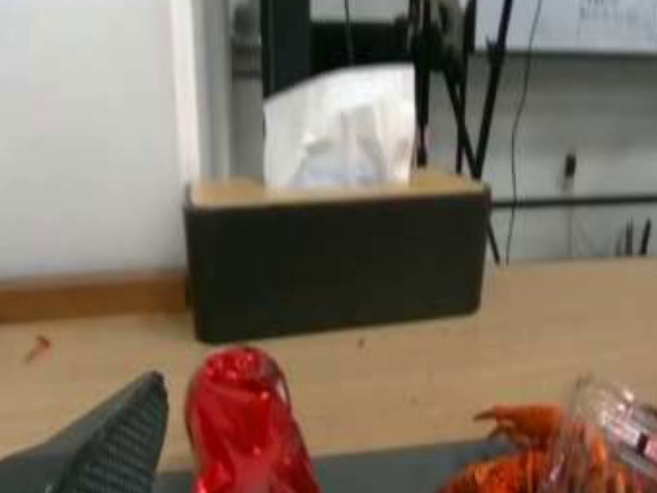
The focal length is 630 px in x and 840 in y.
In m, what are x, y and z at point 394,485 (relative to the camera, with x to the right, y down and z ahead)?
(0.035, 0.093, 0.320)

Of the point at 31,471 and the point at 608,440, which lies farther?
the point at 608,440

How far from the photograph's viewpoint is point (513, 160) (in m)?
2.70

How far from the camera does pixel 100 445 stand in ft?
0.32

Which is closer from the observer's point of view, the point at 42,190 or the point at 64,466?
the point at 64,466

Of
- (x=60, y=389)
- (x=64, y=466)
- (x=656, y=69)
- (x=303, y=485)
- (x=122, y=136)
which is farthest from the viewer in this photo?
(x=656, y=69)

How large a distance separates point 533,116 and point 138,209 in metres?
2.42

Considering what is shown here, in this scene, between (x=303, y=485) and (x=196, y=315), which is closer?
(x=303, y=485)

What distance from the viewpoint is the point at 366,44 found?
2419mm

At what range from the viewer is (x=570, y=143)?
2723 millimetres

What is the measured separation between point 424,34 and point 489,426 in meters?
1.68

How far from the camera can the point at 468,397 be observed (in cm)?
39.9

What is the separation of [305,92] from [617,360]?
283mm

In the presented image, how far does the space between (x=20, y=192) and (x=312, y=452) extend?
11.57 inches

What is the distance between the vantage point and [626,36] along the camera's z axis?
2.46 meters

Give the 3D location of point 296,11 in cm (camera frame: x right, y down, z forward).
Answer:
(-3.1, -17.8, 65.9)

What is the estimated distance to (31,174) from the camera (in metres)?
0.50

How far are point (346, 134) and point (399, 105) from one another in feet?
0.15

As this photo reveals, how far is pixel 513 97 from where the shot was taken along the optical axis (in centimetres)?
263.8

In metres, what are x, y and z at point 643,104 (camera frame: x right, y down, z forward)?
(1.381, -0.465, 2.704)

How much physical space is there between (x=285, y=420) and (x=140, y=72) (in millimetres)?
286

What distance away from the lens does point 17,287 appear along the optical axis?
1.632 feet

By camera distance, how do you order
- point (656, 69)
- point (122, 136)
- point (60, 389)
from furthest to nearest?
point (656, 69) > point (122, 136) > point (60, 389)
